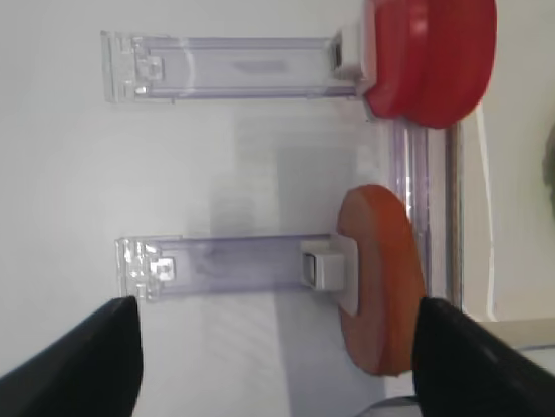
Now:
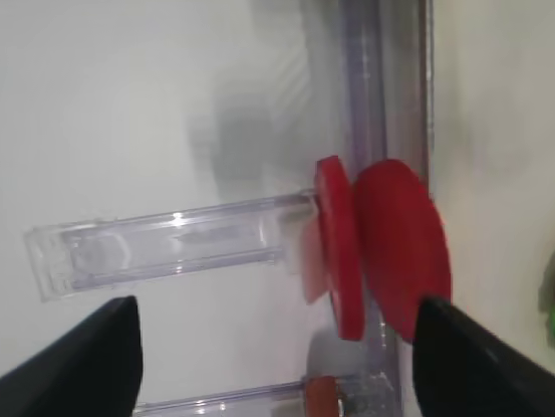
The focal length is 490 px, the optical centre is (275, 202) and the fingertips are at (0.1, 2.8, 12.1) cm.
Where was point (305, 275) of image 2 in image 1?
[366, 54]
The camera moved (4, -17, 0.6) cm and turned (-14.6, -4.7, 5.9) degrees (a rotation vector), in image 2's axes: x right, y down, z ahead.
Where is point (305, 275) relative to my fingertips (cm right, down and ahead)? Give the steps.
Match in image 1: (366, 54)
Lens distortion: small
With the camera's turn undone = (366, 54) rotated by (14.6, 4.7, -5.9) degrees = (398, -114)
Parallax in y = -114 - 275 = -389 px
Pixels from centre = -114 - 202 = -316 px
Depth = (focal length * move down - pixels from centre * move ahead) / parallax = (490 * (-17) - (-316) * 0.6) / (-389) = (-8330 - (-189.6)) / (-389) = -8140.4 / (-389) = 20.9 cm
Right of the camera = (x - centre x) * depth / focal length = (305 - 275) * 20.9 / 490 = 1.3 cm
Down from the camera = (y - centre y) * depth / focal length = (275 - 202) * 20.9 / 490 = 3.1 cm
From the fingertips = (right, down, depth) - fingertips = (1.3, 3.1, 20.9) - (0.1, 2.8, 12.1) = (1.2, 0.3, 8.8) cm
Is that point where the fingertips would close? no
